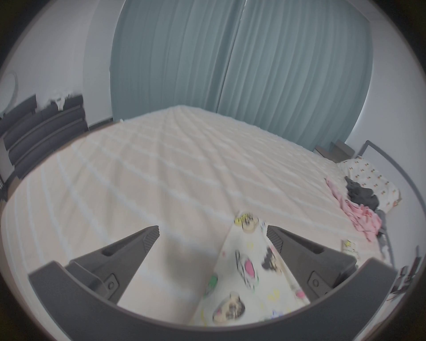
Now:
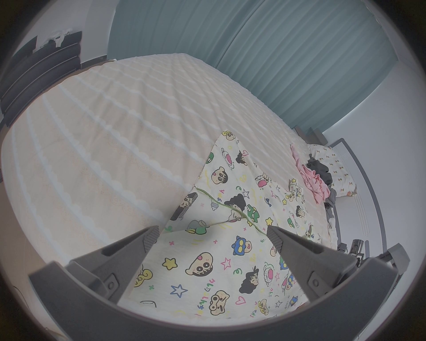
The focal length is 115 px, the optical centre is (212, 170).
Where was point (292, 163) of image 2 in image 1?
[336, 208]
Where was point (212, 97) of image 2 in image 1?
[216, 155]
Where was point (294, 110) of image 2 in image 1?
[309, 131]
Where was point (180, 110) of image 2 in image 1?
[166, 201]
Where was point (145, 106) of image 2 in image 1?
[115, 206]
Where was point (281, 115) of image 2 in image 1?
[298, 141]
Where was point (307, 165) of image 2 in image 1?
[350, 197]
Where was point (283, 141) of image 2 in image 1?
[317, 178]
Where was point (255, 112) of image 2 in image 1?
[274, 153]
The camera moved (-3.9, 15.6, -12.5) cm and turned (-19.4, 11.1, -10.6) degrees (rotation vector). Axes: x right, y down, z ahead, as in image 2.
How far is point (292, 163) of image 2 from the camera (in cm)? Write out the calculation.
Same point in image 1: (336, 208)
Lens distortion: too large to triangulate
Estimated depth: about 57.9 cm
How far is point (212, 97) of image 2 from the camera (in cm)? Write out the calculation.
Same point in image 1: (216, 155)
Lens distortion: too large to triangulate
Estimated depth: about 47.5 cm
